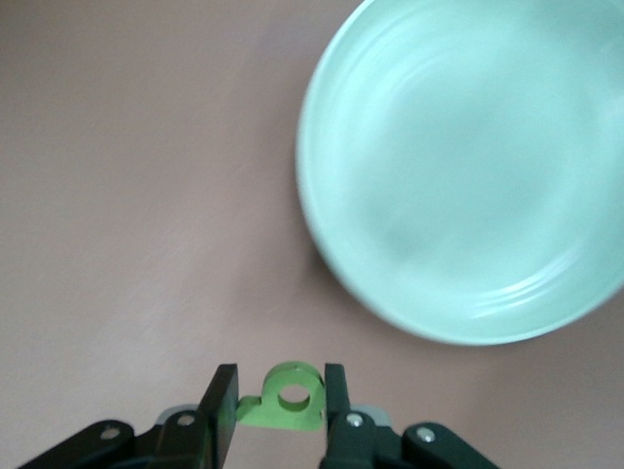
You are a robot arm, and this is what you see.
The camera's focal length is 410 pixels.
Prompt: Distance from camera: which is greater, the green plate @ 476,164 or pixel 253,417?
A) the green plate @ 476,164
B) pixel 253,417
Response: A)

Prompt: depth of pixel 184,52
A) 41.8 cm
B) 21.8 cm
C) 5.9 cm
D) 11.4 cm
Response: B)

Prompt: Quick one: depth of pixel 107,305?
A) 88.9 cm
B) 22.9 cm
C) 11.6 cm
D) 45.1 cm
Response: B)

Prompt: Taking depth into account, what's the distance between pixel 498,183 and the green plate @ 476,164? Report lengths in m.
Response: 0.017 m

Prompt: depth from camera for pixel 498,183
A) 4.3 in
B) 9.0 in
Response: B)

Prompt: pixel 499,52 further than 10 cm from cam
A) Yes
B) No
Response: A)

